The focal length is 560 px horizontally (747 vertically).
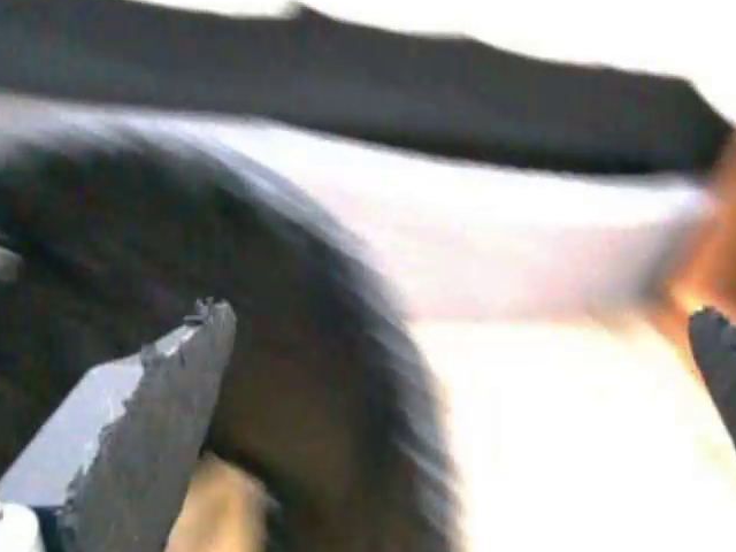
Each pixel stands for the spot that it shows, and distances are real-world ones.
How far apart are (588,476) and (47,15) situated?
68.9 centimetres

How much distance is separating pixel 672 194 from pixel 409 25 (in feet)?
1.656

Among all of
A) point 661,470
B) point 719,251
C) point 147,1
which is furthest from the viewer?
point 719,251

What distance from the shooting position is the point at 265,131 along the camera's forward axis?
25.29 inches

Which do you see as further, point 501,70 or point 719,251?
point 719,251

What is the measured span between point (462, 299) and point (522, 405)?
15.8cm

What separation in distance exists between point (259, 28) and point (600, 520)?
0.569m

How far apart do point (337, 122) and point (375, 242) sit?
13.3 cm

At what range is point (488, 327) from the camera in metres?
0.802

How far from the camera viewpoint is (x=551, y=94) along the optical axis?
2.465 ft

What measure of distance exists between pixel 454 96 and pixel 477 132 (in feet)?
0.178

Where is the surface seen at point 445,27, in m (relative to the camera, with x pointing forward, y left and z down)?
(0.665, -0.093, -0.218)

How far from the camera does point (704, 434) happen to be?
78.0 cm

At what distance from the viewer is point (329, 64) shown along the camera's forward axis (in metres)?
0.647

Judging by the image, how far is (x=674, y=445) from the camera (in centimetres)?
74.6

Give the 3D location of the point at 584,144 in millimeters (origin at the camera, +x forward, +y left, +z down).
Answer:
(799, -317, -144)

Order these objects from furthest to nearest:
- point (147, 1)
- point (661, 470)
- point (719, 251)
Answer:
point (719, 251) → point (661, 470) → point (147, 1)

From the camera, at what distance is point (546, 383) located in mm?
758

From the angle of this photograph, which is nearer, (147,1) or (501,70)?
(147,1)

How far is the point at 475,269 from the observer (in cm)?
82.8

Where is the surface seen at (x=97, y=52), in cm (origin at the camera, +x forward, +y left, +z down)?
(58.0, 26.0, -16.2)

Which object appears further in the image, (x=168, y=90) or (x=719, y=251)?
(x=719, y=251)

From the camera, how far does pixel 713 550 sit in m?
0.647
